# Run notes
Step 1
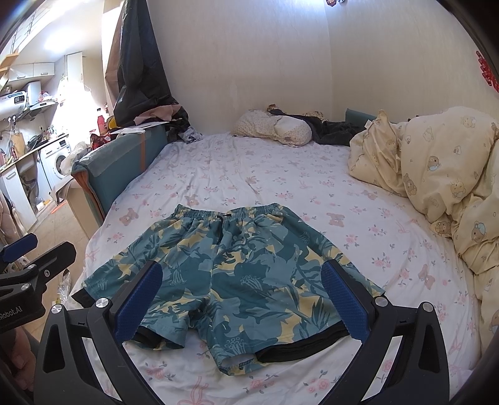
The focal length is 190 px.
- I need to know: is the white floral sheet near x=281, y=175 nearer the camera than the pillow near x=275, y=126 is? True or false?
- True.
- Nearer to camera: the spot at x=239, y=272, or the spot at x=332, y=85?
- The spot at x=239, y=272.
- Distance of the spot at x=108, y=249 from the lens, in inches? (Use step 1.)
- Around 15.9 in.
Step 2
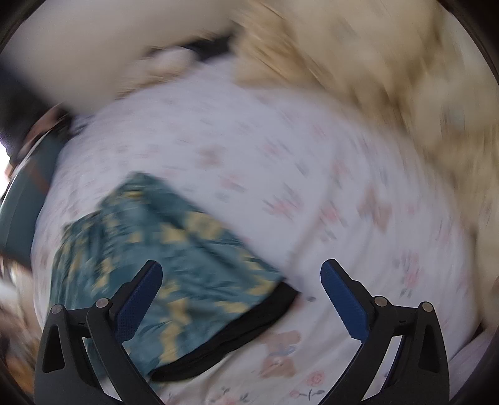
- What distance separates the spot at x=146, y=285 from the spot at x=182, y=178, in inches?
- Around 10.9 in.
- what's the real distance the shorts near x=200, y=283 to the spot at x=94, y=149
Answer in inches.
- Around 28.7 in.
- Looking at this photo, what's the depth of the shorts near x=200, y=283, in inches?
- Around 8.9 in.
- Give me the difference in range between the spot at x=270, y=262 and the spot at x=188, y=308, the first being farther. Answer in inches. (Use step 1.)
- Around 4.5 in.
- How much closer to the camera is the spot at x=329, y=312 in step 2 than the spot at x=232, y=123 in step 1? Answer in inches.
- 52.9 in.
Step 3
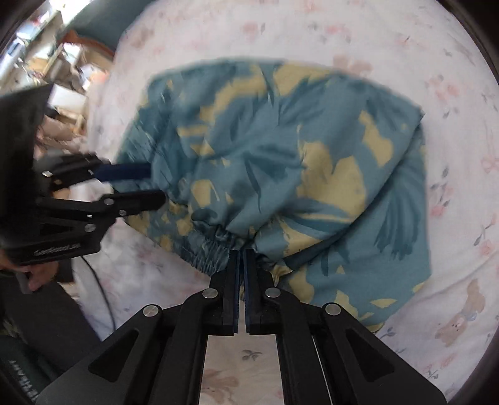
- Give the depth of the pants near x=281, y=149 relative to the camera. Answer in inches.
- Around 4.6 in.
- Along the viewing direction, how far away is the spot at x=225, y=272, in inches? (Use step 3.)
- Around 3.9 in.
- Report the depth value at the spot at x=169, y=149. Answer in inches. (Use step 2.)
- Around 15.8 in.
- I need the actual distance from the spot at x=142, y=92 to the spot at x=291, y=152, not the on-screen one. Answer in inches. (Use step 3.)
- Around 9.6 in.
